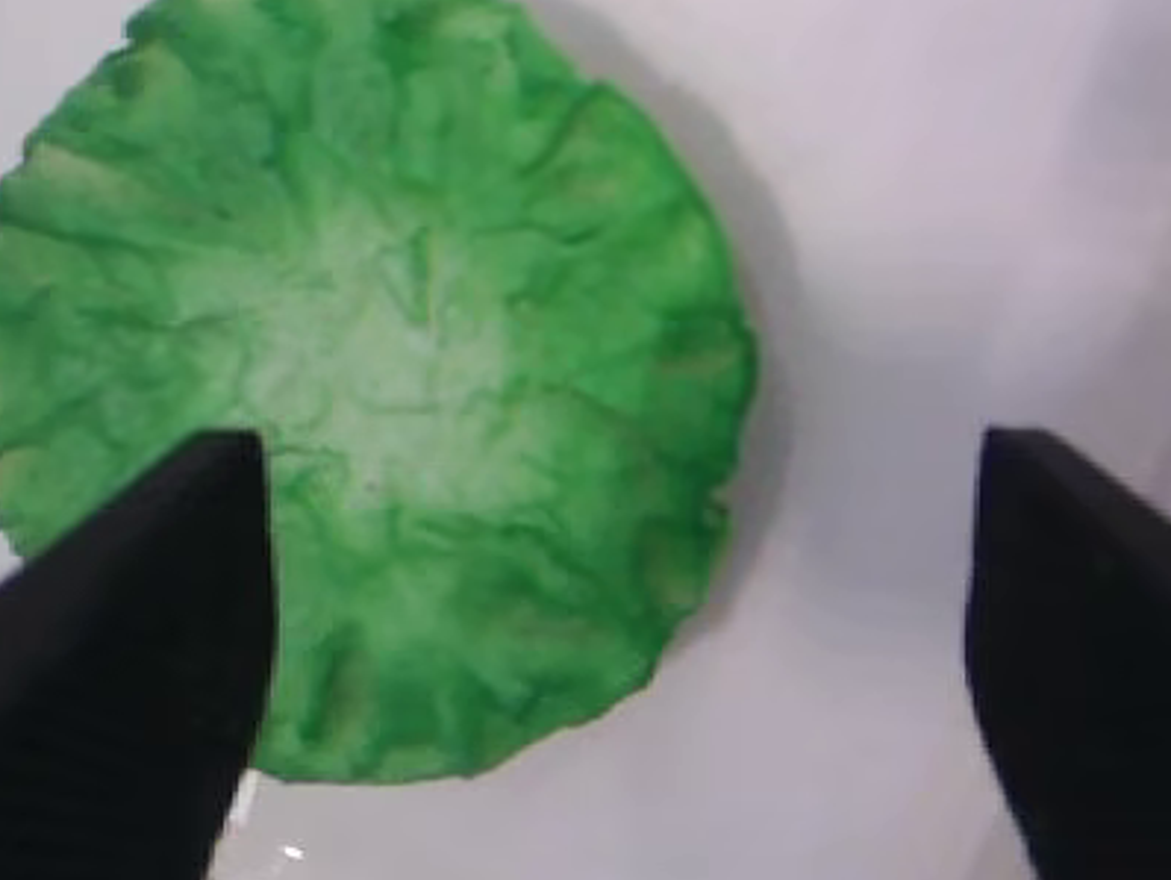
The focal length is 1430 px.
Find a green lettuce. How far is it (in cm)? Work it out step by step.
Position in the image: (336, 216)
Edges: (65, 95), (669, 634)
Apparent size = √((669 - 65)² + (634 - 95)²) = 810 px
True size ≈ 11.8 cm
Depth = focal length × true size / apparent size = 1430 × 11.8 / 810 = 20.8 cm
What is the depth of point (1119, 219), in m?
0.199
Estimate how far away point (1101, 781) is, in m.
0.095
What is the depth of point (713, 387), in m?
0.198
